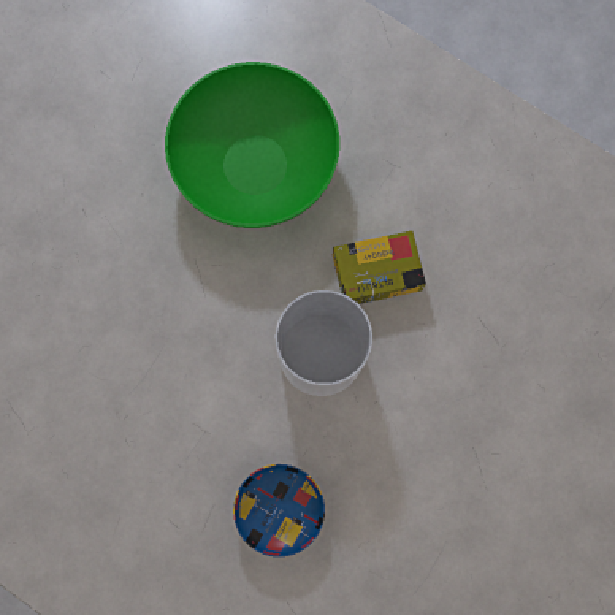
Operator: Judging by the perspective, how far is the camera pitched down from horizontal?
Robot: 76 deg
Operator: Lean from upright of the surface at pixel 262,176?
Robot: 90 deg
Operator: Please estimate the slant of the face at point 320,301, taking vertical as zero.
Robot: 1 deg
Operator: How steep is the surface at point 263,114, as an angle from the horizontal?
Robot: 31 deg
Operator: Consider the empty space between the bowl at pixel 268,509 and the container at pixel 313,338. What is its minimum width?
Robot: 8.1cm
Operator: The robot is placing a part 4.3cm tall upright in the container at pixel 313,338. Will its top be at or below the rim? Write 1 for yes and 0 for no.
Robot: 1
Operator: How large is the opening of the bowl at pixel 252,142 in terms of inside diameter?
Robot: 18.5cm
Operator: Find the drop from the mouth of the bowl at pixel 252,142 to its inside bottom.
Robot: 5.5cm
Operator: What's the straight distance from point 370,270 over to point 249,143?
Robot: 21.2cm
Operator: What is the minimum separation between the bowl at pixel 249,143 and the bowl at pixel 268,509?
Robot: 25.4cm
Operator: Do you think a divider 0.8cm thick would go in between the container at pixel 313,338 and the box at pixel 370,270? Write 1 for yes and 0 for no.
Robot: 1
